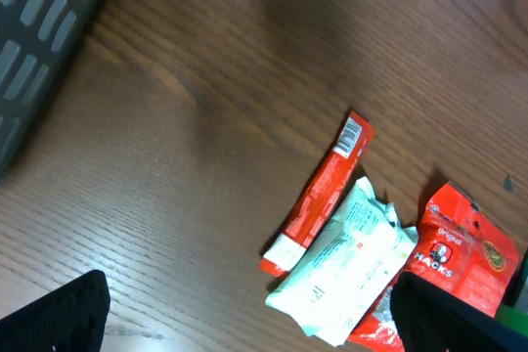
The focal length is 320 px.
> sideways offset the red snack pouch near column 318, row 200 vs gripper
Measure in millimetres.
60 mm right
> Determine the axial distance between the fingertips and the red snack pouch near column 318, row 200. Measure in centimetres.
approximately 16.2 cm
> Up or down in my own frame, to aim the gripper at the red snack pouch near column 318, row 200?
down
